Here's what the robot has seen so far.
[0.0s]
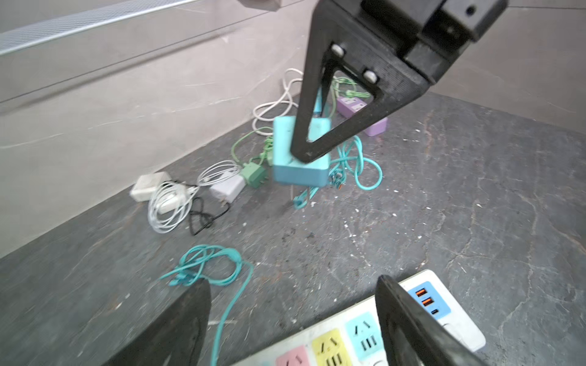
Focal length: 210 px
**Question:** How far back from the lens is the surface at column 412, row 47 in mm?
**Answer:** 96 millimetres

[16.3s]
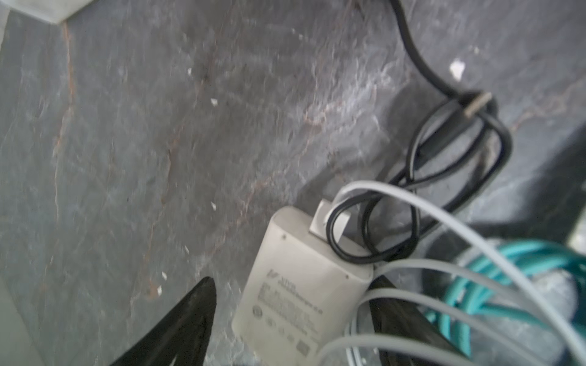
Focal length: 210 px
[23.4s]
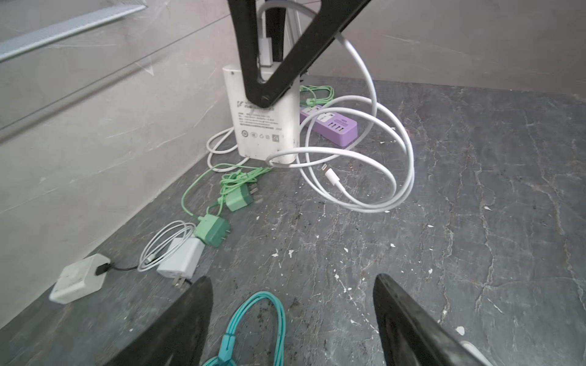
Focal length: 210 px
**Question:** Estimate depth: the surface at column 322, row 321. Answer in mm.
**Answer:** 242 millimetres

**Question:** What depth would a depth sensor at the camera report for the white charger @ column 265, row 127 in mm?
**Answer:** 136 millimetres

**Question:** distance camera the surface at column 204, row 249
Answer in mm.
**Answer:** 347 millimetres

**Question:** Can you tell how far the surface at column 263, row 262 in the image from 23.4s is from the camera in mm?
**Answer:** 307 millimetres

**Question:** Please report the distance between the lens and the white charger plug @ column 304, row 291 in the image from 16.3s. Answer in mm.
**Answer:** 83 millimetres

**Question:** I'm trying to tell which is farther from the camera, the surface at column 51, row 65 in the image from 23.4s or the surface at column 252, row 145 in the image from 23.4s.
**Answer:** the surface at column 51, row 65 in the image from 23.4s

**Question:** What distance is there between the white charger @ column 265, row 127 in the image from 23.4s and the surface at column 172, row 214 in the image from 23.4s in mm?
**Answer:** 381 millimetres

